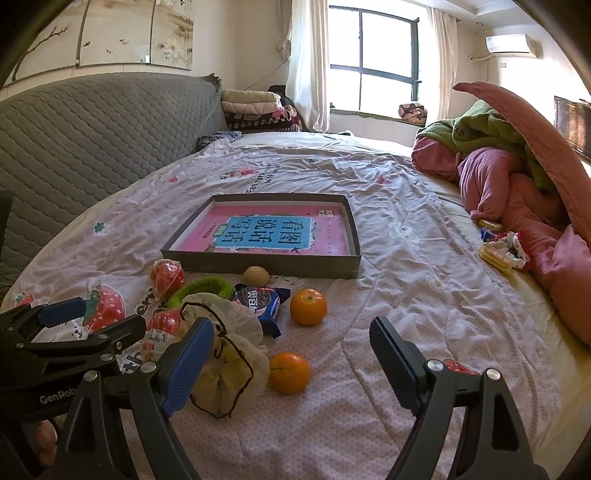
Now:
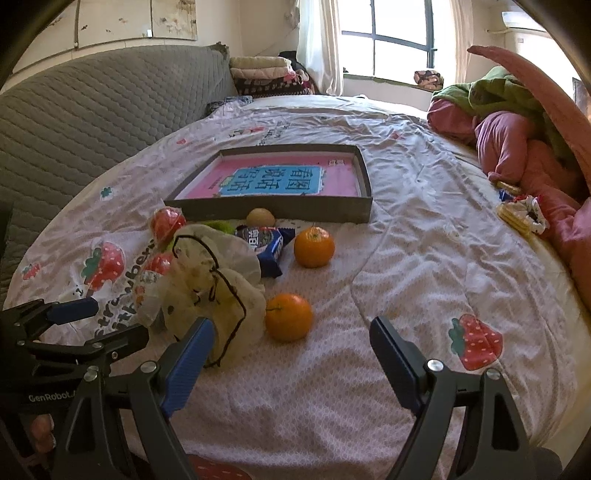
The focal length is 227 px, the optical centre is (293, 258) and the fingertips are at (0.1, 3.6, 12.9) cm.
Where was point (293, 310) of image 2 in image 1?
[294, 369]
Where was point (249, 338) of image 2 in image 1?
[255, 392]
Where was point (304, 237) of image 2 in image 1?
[300, 300]
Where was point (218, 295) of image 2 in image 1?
[225, 356]
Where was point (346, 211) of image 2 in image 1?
[336, 268]
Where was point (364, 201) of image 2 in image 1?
[353, 259]
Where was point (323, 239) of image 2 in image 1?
[316, 301]
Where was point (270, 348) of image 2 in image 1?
[274, 400]
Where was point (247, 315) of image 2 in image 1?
[254, 375]
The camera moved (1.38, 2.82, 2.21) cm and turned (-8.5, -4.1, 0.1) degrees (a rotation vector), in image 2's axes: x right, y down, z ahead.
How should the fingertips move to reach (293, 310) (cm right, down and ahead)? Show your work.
Match in image 1: (294, 369)
Lens distortion: too large to triangulate
Depth ≈ 16.6 cm
Right of the camera = (x − centre x) × depth ÷ focal length = (293 − 293) × 16.6 ÷ 227 = 0.0 cm
Down from the camera = (y − centre y) × depth ÷ focal length = (310 − 258) × 16.6 ÷ 227 = 3.8 cm
From the fingertips = (right, down, depth) − fingertips = (0.0, 3.8, 16.6) − (0.1, 3.6, 12.9) = (-0.1, 0.2, 3.7) cm
Between the fingers? no
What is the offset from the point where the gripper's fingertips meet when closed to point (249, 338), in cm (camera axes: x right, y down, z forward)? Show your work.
Match in image 1: (255, 392)
Lens distortion: too large to triangulate
Depth ≈ 15.9 cm
Right of the camera ≈ -3.3 cm
Down from the camera ≈ 6.0 cm
From the fingertips = (right, down, depth) − fingertips = (-3.3, 6.0, 15.9) − (0.1, 3.6, 12.9) = (-3.4, 2.4, 3.0) cm
Between the fingers? no
